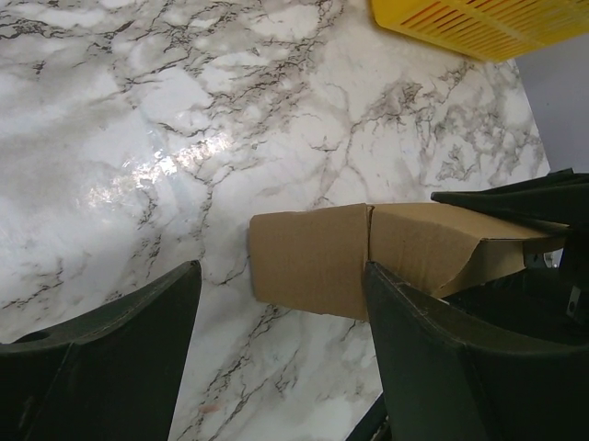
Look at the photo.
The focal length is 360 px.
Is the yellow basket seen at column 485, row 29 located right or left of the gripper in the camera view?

right

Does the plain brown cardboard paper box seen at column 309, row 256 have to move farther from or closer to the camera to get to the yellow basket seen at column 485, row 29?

farther

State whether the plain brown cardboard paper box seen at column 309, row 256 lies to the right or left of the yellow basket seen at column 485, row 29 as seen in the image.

left

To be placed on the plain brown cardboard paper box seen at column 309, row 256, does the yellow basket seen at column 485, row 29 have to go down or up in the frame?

down

